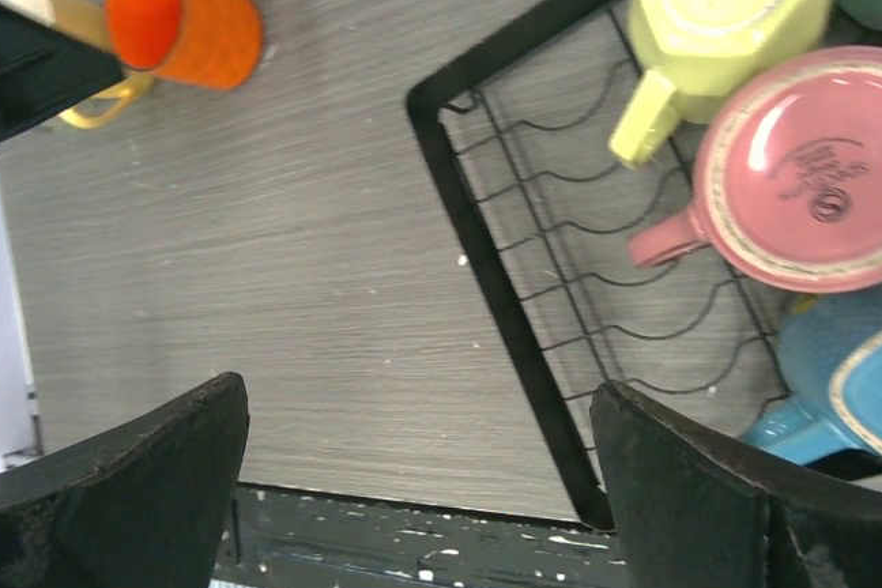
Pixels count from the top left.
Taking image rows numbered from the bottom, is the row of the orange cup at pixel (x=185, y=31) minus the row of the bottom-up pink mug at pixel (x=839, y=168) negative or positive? positive
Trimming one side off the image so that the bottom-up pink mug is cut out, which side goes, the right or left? right
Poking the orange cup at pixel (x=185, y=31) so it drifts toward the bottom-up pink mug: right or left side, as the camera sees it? left
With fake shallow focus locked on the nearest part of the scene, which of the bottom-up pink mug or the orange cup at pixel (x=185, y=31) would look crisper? the bottom-up pink mug
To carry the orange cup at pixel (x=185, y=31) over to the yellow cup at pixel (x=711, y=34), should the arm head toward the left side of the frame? no
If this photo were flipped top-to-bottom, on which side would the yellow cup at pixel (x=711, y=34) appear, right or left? right
